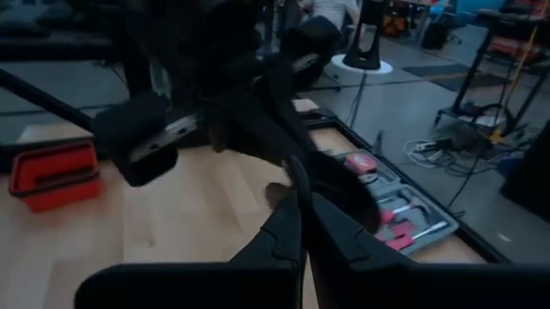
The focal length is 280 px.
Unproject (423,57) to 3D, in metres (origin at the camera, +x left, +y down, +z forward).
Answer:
(-2.683, -1.825, 5.083)

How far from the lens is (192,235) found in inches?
17.16

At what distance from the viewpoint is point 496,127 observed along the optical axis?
7.509 ft

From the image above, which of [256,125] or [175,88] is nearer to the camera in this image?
[256,125]

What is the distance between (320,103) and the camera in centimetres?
300.8

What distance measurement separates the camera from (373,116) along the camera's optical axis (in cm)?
286.6

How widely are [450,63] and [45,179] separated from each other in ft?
19.248

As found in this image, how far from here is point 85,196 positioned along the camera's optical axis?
1.546 ft

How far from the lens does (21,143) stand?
0.554m

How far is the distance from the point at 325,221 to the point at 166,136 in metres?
0.129

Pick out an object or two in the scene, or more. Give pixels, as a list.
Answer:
- cable (293, 165)

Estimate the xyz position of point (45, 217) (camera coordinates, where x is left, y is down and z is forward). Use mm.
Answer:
(370, 98, 438)

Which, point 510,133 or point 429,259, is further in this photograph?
point 510,133

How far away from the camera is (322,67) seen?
0.249 m

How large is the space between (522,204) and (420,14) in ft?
16.206

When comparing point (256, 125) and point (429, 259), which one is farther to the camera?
point (429, 259)

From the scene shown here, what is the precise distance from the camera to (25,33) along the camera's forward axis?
760mm

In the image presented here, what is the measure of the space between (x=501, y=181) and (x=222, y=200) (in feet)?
7.778
